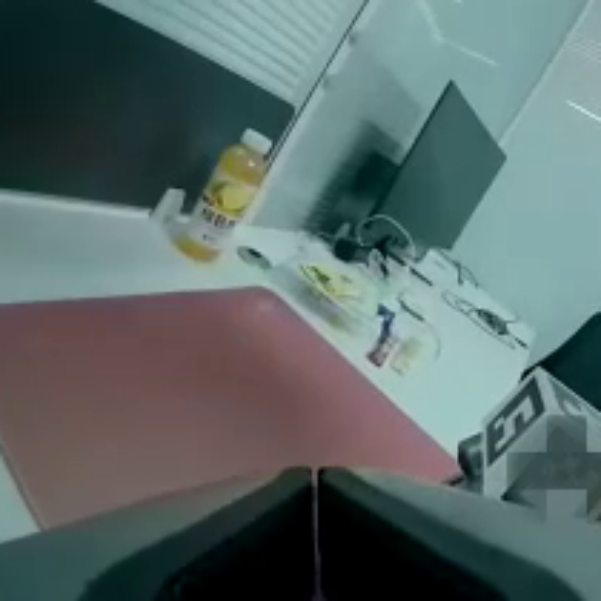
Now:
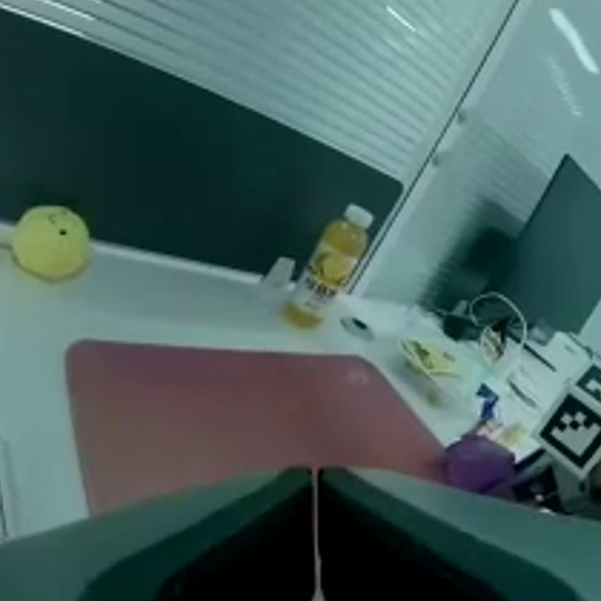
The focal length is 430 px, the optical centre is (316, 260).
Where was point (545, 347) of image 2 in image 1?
[419, 264]
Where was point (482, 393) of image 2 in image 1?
[380, 313]
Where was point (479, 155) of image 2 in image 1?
[364, 79]
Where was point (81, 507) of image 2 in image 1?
[24, 515]
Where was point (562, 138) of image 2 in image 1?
[435, 64]
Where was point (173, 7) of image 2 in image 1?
out of view
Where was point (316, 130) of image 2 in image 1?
[205, 48]
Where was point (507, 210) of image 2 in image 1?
[388, 134]
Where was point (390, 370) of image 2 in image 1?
[293, 298]
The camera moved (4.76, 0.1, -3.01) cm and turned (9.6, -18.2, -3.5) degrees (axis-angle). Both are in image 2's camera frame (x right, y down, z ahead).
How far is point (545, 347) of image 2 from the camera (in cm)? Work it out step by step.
Match in image 1: (419, 264)
Lens distortion: too large to triangulate
Depth ≈ 124.3 cm
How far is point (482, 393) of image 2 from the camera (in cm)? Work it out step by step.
Match in image 1: (380, 313)
Lens distortion: too large to triangulate
Depth ≈ 65.3 cm
